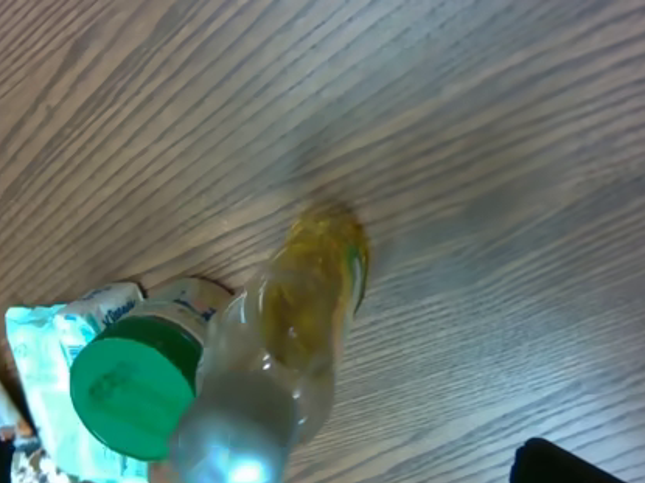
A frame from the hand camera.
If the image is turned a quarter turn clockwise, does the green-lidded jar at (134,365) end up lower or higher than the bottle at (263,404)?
higher

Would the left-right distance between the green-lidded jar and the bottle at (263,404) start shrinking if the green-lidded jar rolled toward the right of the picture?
yes

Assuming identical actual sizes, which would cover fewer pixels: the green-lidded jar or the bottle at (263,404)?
the green-lidded jar

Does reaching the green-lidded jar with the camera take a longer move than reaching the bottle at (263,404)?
yes

